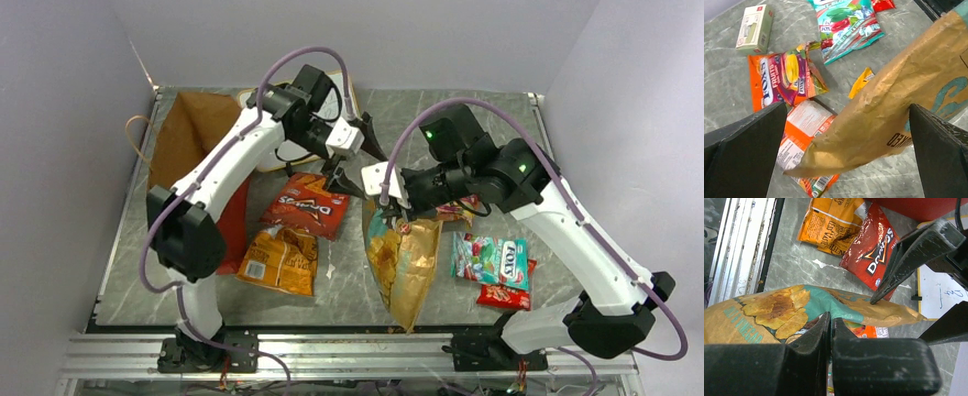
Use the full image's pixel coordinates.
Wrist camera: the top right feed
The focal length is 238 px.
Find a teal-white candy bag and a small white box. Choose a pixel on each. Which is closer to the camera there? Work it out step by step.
Teal-white candy bag: at (845, 14), depth ≈ 45.7 cm
Small white box: at (755, 27), depth ≈ 50.9 cm
Compare the depths: 45.7 < 50.9
Answer: teal-white candy bag
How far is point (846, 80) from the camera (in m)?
0.45
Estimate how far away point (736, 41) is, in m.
0.56
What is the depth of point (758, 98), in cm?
46.3
